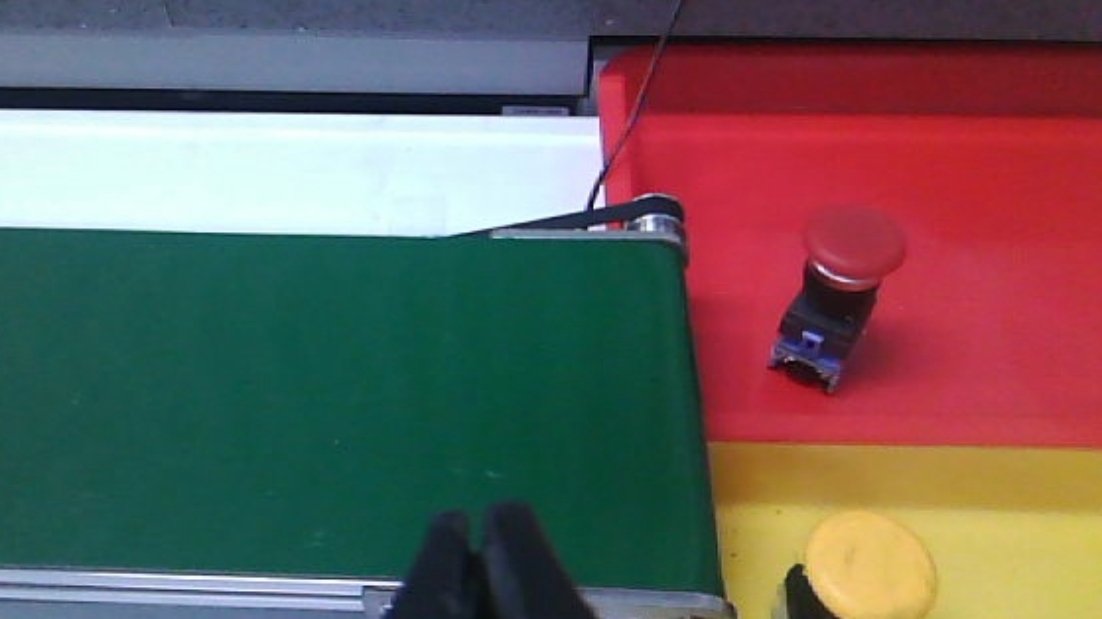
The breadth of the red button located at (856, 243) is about 4 centimeters.
